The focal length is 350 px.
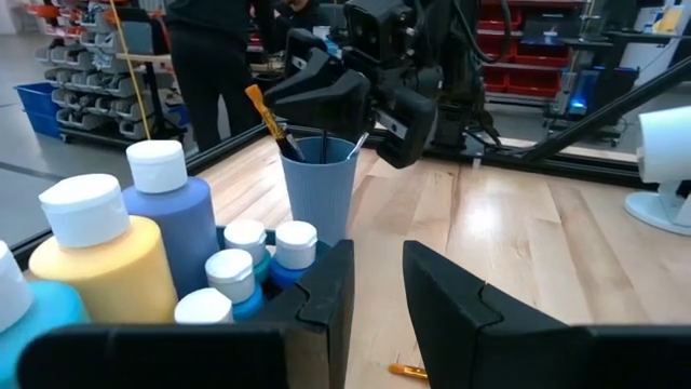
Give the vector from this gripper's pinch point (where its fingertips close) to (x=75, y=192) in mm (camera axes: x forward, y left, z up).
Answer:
(33, 123, 21)

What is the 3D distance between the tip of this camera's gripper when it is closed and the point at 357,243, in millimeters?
292

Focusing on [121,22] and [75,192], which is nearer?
[75,192]

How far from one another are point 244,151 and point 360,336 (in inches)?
18.03

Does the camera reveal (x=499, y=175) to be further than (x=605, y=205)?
Yes

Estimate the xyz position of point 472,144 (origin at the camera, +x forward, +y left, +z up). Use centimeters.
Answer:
(63.7, -22.6, 9.7)

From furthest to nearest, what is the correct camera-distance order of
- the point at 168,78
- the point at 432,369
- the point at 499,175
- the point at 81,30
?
the point at 168,78, the point at 81,30, the point at 499,175, the point at 432,369

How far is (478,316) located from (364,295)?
10.76 inches

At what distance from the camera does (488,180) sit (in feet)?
1.84

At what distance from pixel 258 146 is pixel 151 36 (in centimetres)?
216.3

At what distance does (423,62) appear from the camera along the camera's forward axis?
0.35 meters

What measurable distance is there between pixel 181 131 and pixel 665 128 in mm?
3344

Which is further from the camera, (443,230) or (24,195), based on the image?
(24,195)

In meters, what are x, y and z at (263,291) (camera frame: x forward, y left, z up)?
(0.236, 0.057, -0.063)

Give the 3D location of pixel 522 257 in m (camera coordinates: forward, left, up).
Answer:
(0.384, -0.192, -0.066)

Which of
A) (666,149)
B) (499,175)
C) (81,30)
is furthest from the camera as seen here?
(81,30)

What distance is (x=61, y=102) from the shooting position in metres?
2.86

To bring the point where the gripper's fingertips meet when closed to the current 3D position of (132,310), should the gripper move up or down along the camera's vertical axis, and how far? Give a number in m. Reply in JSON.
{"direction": "down", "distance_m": 0.032}

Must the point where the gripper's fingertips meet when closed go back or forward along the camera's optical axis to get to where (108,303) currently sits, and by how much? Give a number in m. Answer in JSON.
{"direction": "forward", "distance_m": 0.038}

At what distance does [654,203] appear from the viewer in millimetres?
487

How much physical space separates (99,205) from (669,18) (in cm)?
443.8

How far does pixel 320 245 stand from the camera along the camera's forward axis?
0.863 feet

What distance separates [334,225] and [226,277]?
0.17 m

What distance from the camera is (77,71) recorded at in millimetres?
2691

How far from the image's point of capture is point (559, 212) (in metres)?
0.48

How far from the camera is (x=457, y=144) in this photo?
621 millimetres

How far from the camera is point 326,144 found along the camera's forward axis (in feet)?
1.17
